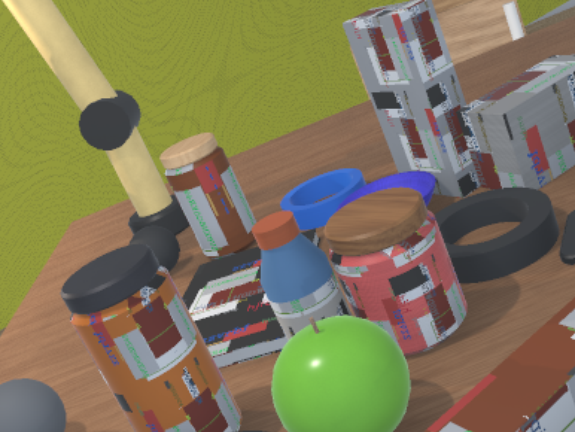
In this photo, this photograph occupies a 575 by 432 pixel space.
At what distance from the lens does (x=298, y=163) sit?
1.04 m

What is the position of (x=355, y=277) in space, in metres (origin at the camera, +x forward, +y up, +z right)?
(0.503, -0.041, 0.045)

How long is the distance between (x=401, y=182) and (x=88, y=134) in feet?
1.29

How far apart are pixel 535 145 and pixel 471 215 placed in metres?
0.09

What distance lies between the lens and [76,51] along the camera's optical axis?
2.971 feet

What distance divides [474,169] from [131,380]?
399 mm

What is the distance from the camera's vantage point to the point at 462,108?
699mm

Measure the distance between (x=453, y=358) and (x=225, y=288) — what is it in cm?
28.3

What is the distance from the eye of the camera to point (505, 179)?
684 millimetres

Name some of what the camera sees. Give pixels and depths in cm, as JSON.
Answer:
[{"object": "box", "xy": [534, 121], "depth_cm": 65.6}]

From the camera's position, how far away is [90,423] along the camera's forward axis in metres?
0.62

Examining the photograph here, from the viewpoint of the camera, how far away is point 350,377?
1.366 feet

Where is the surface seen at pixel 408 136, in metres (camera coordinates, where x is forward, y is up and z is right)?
(0.741, 0.079, 0.121)

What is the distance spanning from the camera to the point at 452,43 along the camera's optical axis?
1.82m

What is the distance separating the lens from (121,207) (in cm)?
120.7
